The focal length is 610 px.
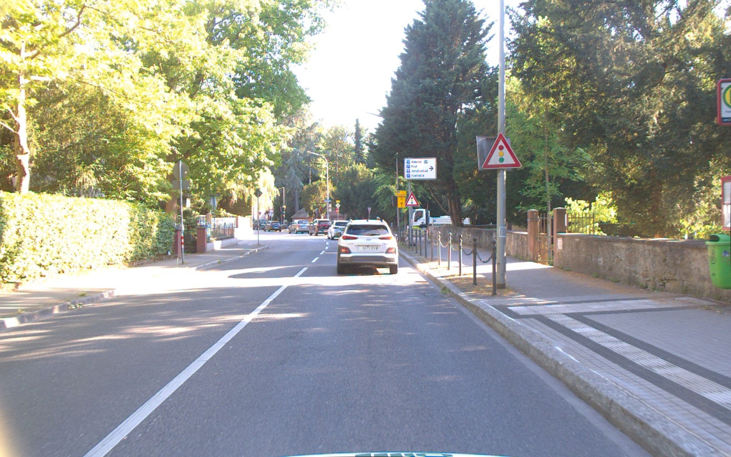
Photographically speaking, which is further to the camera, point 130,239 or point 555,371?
point 130,239

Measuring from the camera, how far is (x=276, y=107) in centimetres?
3851

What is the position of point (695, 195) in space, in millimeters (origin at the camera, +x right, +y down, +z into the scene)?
(6845, -579, 12988)

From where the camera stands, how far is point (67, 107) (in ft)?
72.1

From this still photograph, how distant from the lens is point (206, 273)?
738 inches

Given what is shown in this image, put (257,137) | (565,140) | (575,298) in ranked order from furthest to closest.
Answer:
(257,137)
(565,140)
(575,298)

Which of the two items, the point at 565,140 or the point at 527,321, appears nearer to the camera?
the point at 527,321

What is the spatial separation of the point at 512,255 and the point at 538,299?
11575 mm

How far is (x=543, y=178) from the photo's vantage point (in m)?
30.9

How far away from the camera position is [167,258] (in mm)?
24019

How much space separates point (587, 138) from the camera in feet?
52.5

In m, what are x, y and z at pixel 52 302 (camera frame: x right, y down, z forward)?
(-5.93, 1.37, 11.41)

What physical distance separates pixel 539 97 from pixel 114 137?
15.0 meters

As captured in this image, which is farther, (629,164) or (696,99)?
(629,164)

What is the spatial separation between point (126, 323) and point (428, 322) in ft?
14.9

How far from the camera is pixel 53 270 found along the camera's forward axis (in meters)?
15.0

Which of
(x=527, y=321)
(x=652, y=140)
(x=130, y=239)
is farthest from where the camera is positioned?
(x=130, y=239)

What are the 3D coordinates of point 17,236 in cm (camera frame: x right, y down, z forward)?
(-757, 24, 1315)

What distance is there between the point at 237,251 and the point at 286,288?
17.9 metres

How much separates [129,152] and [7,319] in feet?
42.4

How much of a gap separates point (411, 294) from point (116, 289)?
22.0ft

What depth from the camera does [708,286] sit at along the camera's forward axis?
32.4 ft

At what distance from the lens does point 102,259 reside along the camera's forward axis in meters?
17.9
